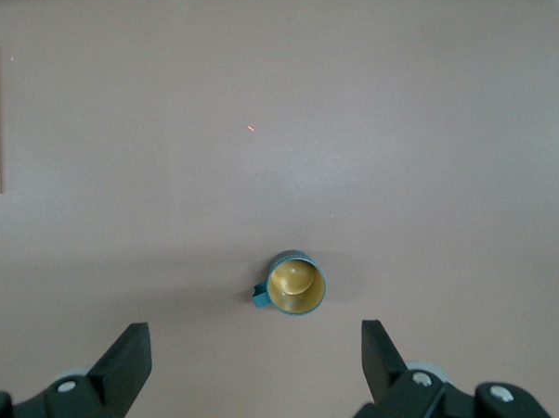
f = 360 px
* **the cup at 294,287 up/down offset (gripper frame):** down: 13cm
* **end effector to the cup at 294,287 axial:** 40cm
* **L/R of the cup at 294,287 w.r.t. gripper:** right
